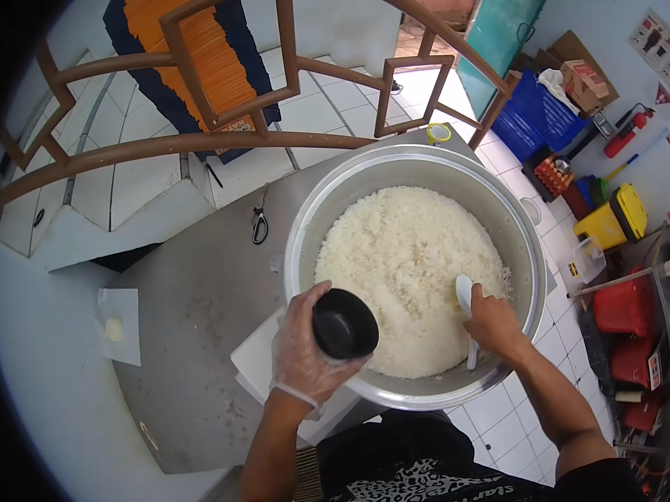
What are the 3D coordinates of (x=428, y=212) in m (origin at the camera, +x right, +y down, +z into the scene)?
(0.200, -0.085, 0.527)

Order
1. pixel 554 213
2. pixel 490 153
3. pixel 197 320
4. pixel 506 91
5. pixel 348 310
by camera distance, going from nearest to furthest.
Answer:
pixel 348 310 → pixel 197 320 → pixel 506 91 → pixel 554 213 → pixel 490 153

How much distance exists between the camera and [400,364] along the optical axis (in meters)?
0.453

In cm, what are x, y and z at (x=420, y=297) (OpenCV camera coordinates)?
(17.1, 9.5, 49.5)

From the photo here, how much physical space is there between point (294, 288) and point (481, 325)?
1.031ft

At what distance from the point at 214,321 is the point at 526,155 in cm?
238.7

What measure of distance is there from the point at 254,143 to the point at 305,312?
524mm

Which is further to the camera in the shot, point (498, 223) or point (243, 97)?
point (243, 97)

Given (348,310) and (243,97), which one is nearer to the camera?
(348,310)

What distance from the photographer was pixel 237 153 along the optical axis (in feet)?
2.535

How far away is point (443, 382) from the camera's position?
0.393 metres

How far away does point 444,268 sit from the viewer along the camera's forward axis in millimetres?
490

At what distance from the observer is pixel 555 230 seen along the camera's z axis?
4.810 feet

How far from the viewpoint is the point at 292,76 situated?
1.626 feet

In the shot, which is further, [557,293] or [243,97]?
[557,293]

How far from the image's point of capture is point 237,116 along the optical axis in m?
0.523

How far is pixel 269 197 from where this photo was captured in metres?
0.732

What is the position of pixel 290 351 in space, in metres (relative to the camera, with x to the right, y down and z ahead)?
(-0.053, 0.111, 0.269)

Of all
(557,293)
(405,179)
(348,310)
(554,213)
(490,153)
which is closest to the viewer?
(348,310)

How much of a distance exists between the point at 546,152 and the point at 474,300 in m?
2.136

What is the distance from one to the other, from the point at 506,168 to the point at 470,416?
1.919 metres

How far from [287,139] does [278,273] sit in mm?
443

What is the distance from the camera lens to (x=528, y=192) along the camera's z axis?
1625 millimetres
